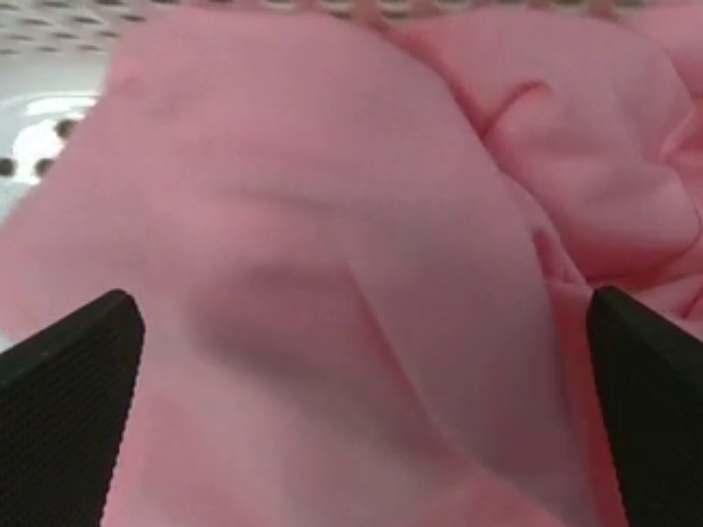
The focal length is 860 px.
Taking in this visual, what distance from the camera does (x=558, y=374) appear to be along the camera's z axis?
16.0 centimetres

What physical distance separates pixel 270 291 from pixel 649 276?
77mm

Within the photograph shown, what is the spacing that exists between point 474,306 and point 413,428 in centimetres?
3.3

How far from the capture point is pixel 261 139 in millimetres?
166

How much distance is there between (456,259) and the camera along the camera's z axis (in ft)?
0.52

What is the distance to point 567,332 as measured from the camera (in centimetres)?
15.9

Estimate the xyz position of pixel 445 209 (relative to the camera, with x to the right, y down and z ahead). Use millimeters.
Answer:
(17, -10, 157)

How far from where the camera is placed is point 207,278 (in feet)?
0.58

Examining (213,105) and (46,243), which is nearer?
(213,105)

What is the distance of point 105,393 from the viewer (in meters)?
0.14

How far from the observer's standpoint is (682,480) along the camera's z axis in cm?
10.4

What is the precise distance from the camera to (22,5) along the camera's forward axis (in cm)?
17.4

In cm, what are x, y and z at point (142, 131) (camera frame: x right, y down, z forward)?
(-4.4, -2.8, 18.1)

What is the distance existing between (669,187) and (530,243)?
0.104 feet

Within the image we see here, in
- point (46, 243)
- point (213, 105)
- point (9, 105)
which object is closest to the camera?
point (213, 105)

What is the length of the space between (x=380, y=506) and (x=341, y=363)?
3.3 cm

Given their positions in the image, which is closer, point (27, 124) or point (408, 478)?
point (408, 478)

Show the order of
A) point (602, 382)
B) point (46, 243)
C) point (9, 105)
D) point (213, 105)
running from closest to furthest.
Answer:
point (602, 382) < point (213, 105) < point (46, 243) < point (9, 105)

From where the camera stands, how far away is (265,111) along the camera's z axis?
16.5cm

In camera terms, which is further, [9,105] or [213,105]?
[9,105]

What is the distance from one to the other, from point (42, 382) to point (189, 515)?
0.317ft

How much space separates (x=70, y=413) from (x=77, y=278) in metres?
0.08

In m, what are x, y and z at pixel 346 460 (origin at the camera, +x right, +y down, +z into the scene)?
(-0.001, 0.041, 0.181)
